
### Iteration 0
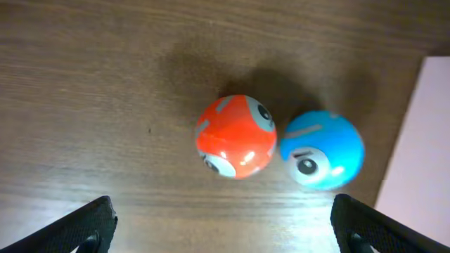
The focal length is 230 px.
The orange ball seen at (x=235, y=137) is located 0.056 m from the end effector's fingertips.

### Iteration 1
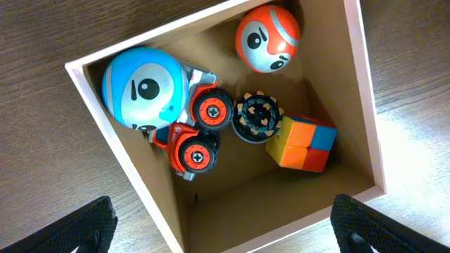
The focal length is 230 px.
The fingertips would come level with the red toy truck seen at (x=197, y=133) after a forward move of 0.111 m.
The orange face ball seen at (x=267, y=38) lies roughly 0.148 m from the fingertips.
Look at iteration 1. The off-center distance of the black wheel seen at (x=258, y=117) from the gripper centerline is 0.034 m to the right.
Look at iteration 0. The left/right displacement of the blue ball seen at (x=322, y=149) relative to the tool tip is 0.065 m to the right.
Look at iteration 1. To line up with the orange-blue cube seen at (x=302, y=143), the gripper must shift right.
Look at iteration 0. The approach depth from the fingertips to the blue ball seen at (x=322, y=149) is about 0.058 m.
